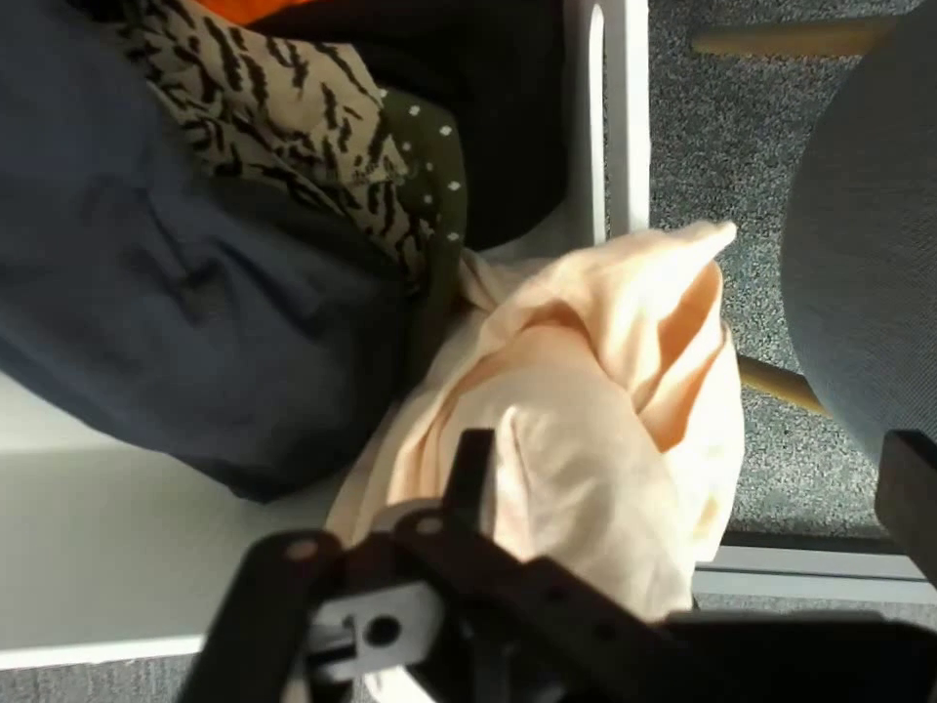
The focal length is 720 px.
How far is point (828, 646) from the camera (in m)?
0.091
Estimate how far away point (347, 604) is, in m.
0.107
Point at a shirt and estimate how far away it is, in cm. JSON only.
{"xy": [583, 429], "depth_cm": 18.6}
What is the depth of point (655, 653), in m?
0.079
